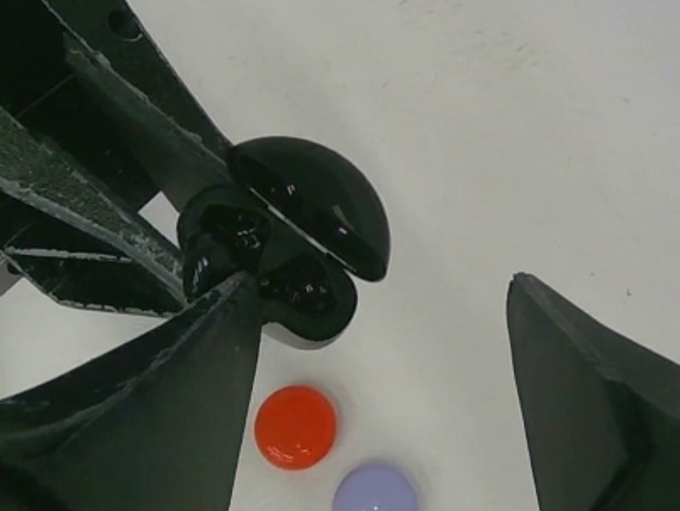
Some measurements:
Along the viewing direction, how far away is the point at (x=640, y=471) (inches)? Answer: 2.8 in
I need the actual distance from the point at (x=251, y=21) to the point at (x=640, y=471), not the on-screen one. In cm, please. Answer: 55.0 cm
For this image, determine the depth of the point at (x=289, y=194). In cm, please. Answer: 15.6 cm
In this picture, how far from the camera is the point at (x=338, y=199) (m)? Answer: 0.154 m
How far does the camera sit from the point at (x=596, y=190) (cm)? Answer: 49.0 cm
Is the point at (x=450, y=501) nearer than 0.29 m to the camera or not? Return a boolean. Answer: false
